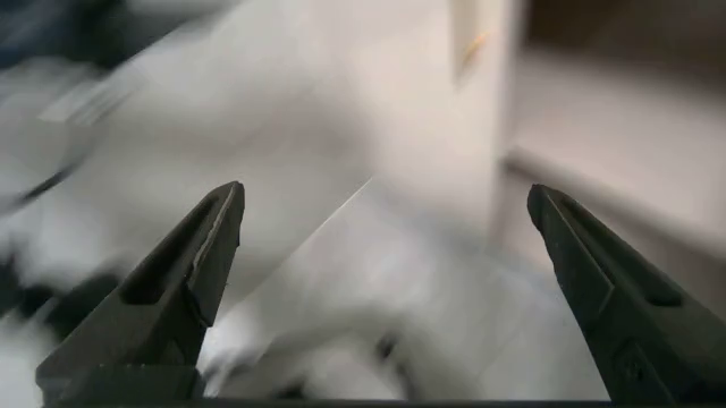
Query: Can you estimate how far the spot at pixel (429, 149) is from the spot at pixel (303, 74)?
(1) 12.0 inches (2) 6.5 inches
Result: 1
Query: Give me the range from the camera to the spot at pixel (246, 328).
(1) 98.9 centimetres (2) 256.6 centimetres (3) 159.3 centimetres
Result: 1
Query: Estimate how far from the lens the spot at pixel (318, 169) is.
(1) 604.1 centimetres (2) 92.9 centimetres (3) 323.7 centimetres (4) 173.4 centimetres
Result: 2
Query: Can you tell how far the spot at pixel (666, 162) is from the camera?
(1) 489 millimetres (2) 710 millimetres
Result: 1
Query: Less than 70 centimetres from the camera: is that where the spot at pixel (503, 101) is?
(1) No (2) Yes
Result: 2
